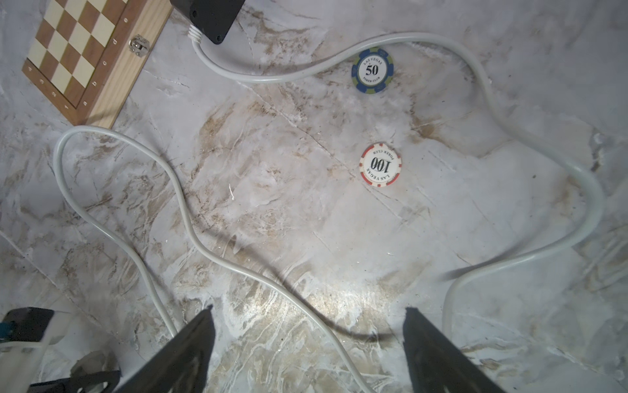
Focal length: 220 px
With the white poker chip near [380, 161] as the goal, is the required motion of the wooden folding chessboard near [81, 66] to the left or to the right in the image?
right
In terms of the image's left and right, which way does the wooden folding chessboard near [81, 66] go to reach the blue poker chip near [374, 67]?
right
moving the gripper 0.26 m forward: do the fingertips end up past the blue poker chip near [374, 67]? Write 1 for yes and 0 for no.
1
